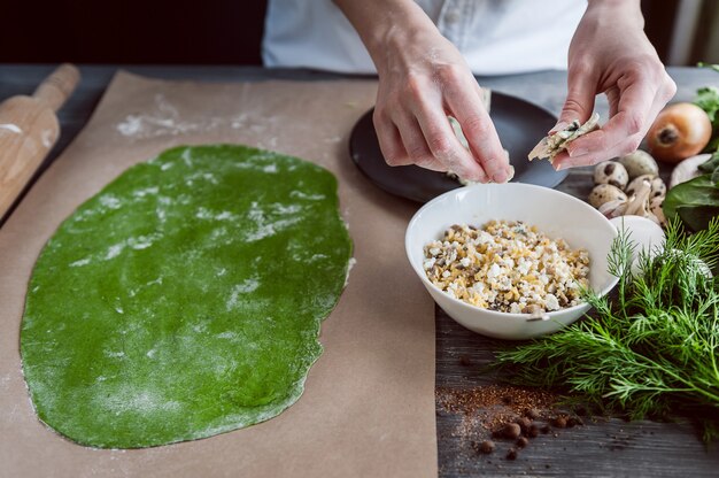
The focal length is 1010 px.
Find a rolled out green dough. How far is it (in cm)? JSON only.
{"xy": [184, 297], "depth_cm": 81.5}
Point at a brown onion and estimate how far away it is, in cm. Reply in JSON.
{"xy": [679, 132], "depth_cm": 90.3}
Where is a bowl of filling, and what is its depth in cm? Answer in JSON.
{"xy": [511, 256], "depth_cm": 77.6}
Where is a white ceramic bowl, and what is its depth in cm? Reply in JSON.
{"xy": [531, 213], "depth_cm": 82.5}
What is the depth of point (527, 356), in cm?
72.9
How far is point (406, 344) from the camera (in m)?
0.768
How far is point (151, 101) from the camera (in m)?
1.077
